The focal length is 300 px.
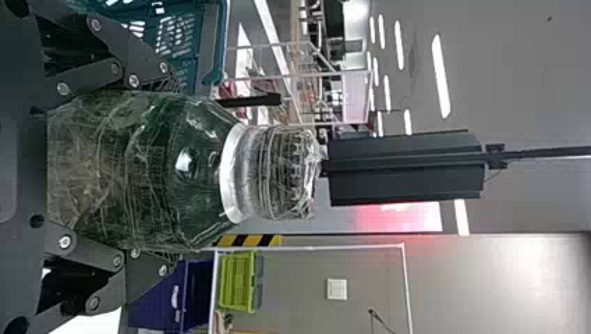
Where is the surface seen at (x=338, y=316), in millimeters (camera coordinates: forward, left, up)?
(1913, -241, -960)

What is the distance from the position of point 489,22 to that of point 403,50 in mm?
3345

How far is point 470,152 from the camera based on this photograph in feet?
4.34

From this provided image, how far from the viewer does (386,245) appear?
1836 mm

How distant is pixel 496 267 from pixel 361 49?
9459 millimetres

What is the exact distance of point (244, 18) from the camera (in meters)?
3.89

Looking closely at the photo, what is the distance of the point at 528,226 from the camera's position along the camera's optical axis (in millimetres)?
2343

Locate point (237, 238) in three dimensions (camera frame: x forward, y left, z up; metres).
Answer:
(2.181, 0.450, -0.527)

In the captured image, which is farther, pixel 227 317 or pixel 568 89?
pixel 568 89

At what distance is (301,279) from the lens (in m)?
2.02

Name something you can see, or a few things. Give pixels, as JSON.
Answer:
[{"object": "bottle", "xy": [152, 167]}]

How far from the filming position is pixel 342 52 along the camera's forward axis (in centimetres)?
1000.7

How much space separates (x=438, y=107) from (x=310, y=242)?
3.49 metres

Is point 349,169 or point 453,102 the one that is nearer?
point 349,169

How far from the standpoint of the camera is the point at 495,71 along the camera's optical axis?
3.08 m

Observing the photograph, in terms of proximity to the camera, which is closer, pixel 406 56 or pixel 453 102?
pixel 453 102

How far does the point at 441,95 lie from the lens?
4.33 m

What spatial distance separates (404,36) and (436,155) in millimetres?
6184
